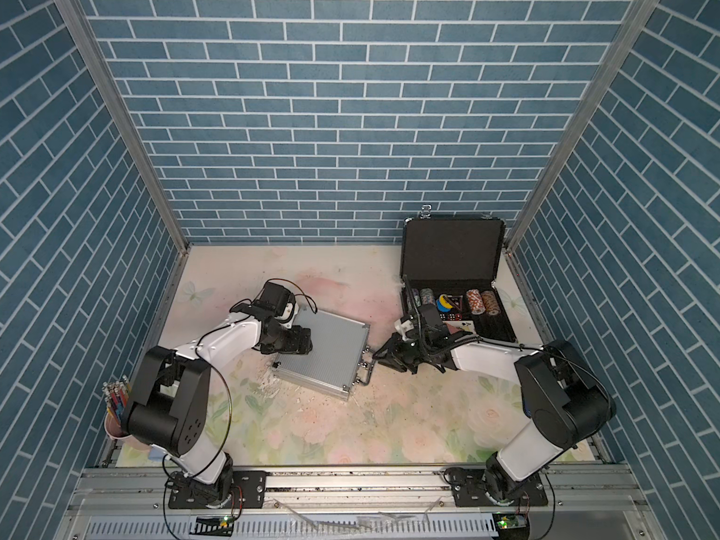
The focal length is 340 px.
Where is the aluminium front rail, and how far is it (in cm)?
(97, 493), 76.1 cm
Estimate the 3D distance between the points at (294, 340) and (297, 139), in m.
0.556
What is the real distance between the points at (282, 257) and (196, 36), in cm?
64.8
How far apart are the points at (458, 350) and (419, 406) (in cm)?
28.8
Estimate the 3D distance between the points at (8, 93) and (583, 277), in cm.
131.1
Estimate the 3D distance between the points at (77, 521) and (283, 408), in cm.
46.9
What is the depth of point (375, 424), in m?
0.844
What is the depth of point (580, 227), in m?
0.932
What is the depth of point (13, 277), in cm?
60.4
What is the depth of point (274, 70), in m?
0.826
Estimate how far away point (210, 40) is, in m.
0.782
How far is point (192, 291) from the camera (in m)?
1.102
